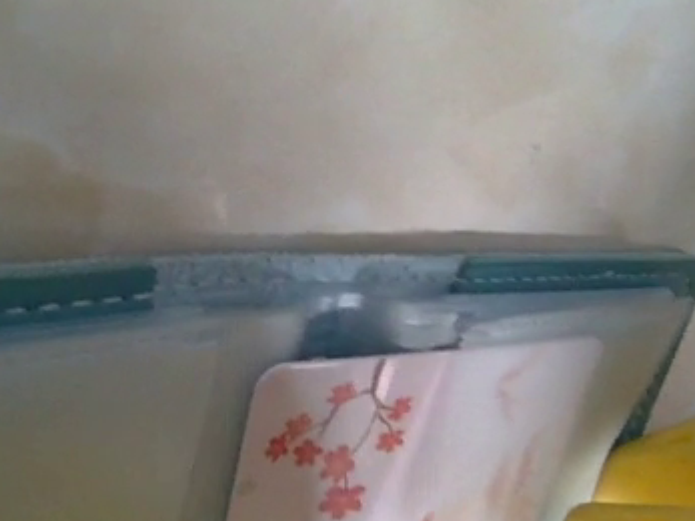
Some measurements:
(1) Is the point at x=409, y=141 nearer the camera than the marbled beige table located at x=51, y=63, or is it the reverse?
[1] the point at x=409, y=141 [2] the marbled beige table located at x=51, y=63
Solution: 2
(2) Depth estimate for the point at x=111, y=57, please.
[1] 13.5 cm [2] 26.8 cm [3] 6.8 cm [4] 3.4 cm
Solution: 3
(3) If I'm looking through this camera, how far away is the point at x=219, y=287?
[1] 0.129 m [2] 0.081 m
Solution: 2
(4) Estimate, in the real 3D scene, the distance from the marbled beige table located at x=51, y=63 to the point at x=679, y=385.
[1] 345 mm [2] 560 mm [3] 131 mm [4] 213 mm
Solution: 3
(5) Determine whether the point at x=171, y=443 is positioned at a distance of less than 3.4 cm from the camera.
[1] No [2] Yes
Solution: 1
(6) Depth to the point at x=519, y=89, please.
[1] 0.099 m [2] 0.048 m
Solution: 1
